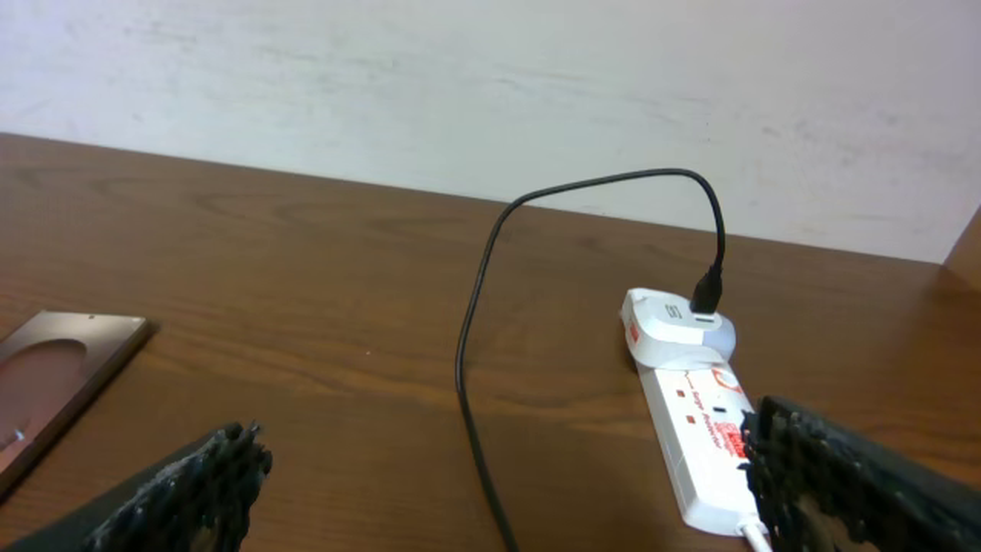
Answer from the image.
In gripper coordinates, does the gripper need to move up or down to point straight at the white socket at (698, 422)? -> Down
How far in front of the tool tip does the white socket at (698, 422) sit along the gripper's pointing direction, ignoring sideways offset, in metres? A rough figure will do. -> 0.17 m
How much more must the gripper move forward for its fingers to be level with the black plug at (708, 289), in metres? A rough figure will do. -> 0.24 m
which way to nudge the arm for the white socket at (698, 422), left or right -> Right
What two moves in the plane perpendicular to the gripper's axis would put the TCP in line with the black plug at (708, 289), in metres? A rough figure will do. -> 0.15 m right and 0.08 m down
